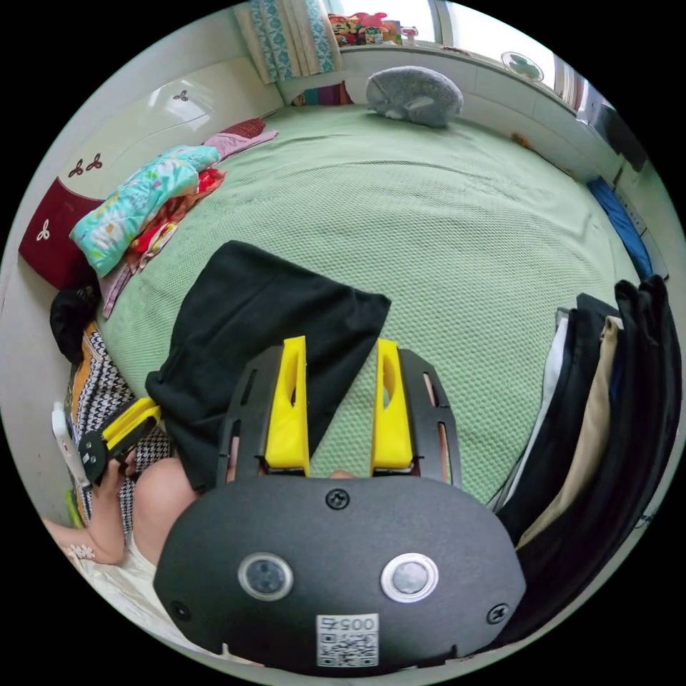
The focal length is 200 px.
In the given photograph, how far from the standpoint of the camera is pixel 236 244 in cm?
28.9

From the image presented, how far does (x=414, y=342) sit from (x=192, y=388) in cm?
29.7

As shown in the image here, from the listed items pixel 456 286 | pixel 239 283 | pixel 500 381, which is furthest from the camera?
pixel 239 283

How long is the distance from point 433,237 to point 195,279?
1.324ft

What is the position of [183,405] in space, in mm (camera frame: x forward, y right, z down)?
(223, -232, 84)

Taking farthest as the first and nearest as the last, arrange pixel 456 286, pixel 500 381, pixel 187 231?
pixel 187 231 > pixel 456 286 > pixel 500 381

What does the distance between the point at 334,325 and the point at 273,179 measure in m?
0.429

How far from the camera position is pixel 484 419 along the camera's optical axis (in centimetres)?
17.5

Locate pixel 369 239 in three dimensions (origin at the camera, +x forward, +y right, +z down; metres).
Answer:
(0.263, 0.036, -0.156)

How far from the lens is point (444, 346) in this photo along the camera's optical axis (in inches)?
8.19

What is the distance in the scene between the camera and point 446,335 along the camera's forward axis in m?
0.211

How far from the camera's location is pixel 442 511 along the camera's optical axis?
0.040 meters

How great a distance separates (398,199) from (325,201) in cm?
12.8

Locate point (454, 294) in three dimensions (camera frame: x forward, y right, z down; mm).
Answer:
(222, 136, -65)

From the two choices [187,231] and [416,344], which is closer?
[416,344]

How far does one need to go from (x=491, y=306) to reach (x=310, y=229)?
0.285 meters

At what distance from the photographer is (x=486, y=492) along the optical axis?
152 millimetres

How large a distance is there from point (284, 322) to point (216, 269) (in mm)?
181

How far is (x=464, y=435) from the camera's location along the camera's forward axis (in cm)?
17.7

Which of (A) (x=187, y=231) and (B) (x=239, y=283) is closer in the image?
(B) (x=239, y=283)

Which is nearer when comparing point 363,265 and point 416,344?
point 416,344

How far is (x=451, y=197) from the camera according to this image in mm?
273

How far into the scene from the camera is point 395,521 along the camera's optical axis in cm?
3.9
